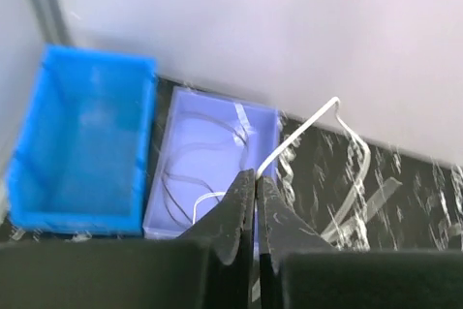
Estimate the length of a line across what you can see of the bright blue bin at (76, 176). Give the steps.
Physical size ≈ 15.0 cm
Edges: (21, 135), (147, 149)
Size in the image = √((147 - 21)² + (149 - 135)²) = 127 px
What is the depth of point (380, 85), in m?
0.59
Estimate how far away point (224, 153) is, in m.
0.63
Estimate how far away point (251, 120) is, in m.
0.64
